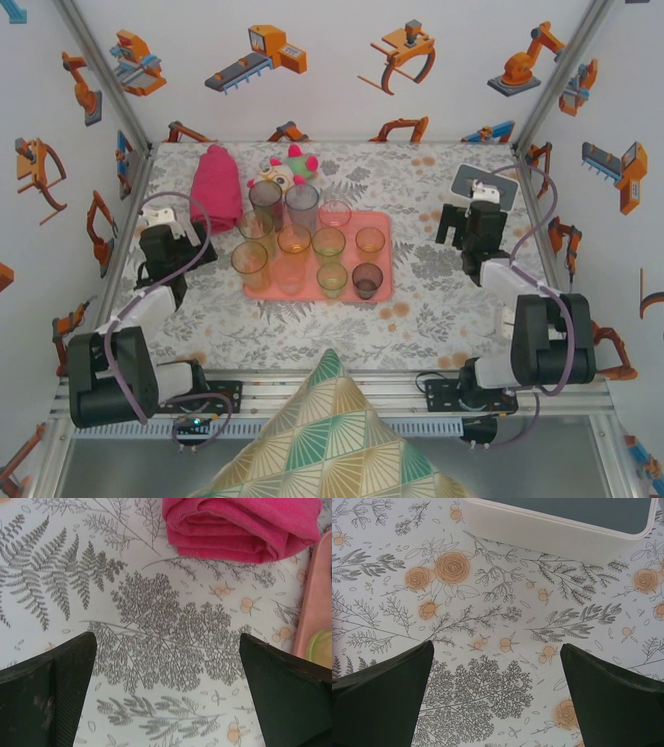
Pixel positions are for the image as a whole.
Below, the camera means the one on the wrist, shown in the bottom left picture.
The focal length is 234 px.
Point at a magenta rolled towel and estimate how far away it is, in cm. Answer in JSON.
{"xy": [241, 512], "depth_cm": 15.6}
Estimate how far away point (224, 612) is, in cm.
22.0
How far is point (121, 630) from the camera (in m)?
0.205
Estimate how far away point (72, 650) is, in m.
0.113
